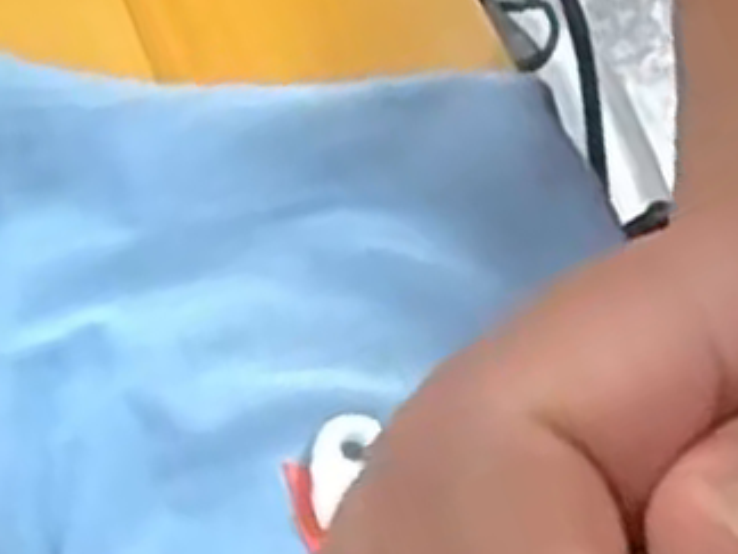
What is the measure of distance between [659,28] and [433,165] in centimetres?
85.1

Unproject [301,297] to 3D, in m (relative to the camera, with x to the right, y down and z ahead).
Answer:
(-0.012, 0.004, 0.296)

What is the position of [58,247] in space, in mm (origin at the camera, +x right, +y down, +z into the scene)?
(-57, -5, 290)

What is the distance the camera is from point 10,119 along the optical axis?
0.297 meters

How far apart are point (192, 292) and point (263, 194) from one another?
0.082ft

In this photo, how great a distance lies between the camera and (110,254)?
291mm

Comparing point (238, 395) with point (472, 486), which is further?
point (238, 395)

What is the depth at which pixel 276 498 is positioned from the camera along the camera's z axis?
0.895ft

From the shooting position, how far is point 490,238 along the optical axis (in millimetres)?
304

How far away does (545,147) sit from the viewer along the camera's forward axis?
31.0 centimetres

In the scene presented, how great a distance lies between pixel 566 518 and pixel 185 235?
173mm

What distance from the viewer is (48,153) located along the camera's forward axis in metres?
0.297

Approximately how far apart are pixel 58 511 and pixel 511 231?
0.101 metres

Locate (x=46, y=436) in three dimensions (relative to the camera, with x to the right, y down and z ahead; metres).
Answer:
(-0.054, 0.027, 0.266)

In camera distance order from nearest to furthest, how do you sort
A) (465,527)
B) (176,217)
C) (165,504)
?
(465,527)
(165,504)
(176,217)

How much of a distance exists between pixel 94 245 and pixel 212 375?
3.5 cm

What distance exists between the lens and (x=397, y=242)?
0.304 metres

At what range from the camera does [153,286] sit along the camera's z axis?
0.956 ft

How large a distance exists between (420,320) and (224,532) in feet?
0.182

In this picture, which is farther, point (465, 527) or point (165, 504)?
point (165, 504)

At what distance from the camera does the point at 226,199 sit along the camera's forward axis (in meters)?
0.301

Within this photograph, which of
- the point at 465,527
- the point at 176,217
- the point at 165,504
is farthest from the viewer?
the point at 176,217

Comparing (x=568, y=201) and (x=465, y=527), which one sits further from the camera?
(x=568, y=201)
